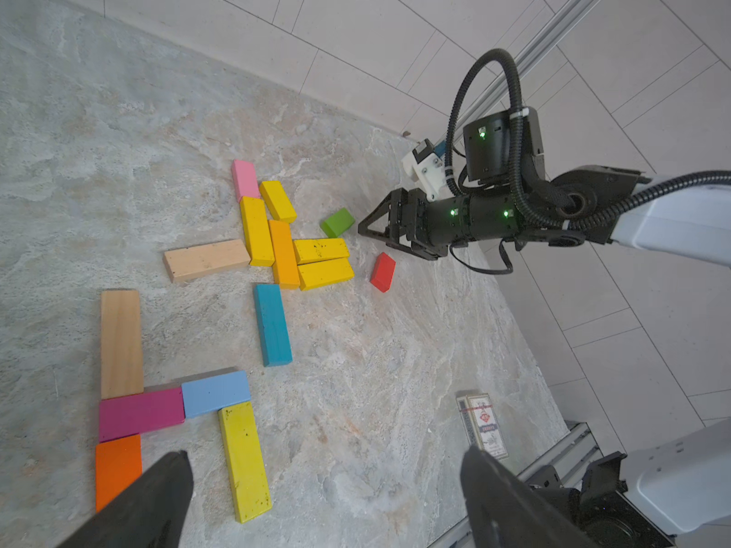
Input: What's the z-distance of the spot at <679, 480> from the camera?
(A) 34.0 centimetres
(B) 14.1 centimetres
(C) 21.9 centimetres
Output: (A)
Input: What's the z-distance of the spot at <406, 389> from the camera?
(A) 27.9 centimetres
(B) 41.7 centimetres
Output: (B)
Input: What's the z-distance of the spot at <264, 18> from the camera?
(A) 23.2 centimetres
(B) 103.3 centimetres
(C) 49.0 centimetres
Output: (C)
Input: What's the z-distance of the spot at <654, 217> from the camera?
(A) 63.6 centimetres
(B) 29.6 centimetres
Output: (B)
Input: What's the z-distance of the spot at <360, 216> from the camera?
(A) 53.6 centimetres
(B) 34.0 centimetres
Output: (A)
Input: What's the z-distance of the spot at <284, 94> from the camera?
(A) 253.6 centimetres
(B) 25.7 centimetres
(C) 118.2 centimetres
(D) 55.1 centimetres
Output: (D)
